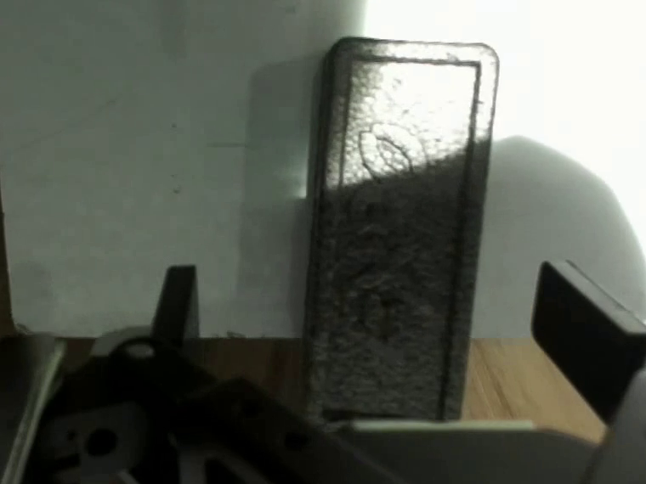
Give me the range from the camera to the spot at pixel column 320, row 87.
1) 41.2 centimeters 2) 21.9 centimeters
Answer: 2
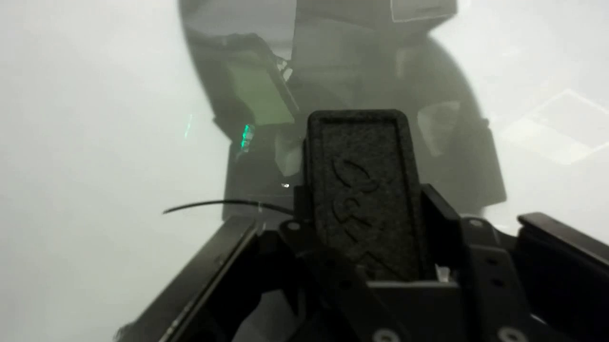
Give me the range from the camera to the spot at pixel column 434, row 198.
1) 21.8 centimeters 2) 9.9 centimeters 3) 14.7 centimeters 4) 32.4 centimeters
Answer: 3
